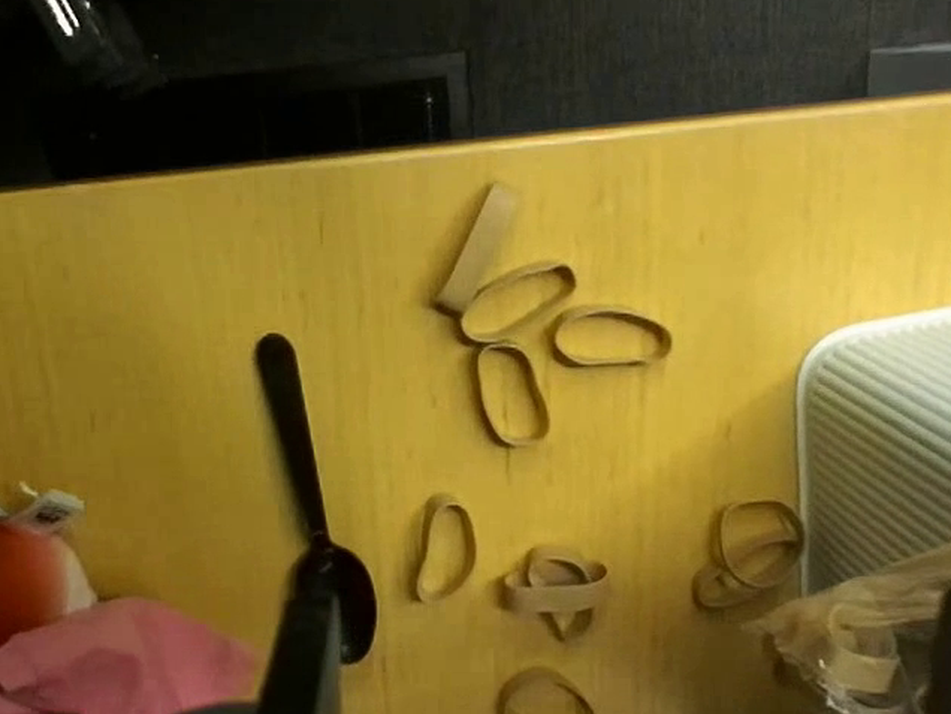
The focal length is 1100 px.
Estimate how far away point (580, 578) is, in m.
0.527
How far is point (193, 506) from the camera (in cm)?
49.6
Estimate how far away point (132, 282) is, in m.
0.458
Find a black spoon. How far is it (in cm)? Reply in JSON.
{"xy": [329, 563], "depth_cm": 50.7}
